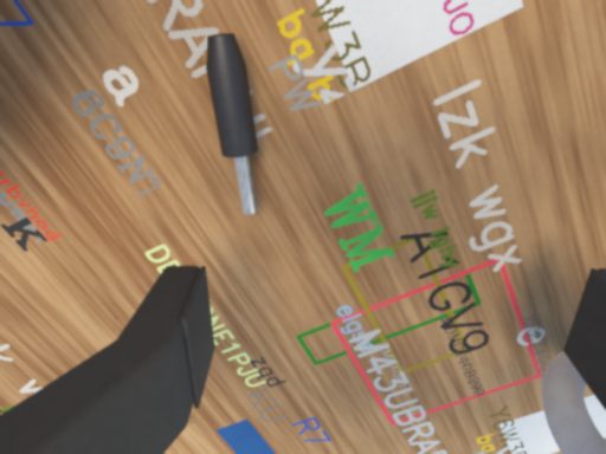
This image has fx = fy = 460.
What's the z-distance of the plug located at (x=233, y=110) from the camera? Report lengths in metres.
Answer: 0.110 metres
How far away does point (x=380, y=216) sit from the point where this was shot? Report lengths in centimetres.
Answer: 13.4 centimetres
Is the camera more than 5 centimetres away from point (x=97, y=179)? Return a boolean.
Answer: True
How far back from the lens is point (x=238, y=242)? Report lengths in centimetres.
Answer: 13.8 centimetres
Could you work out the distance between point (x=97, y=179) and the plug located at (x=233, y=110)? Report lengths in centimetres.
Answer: 4.7 centimetres
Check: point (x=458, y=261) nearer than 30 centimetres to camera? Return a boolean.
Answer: True
